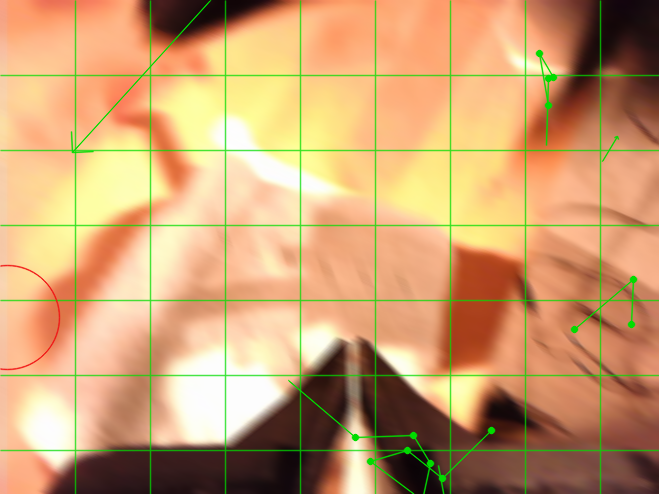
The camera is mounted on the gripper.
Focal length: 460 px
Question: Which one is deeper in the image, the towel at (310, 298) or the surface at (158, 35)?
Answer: the surface at (158, 35)

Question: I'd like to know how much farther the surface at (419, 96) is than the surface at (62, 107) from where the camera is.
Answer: 0.055 meters

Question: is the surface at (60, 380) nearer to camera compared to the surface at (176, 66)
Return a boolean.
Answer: true

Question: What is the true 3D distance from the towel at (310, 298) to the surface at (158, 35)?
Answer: 0.201 meters

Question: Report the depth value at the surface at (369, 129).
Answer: 0.304 meters

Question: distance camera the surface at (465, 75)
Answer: 0.332 meters

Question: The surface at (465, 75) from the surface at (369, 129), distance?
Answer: 0.088 meters

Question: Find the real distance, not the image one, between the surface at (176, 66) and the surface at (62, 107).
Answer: 0.071 meters

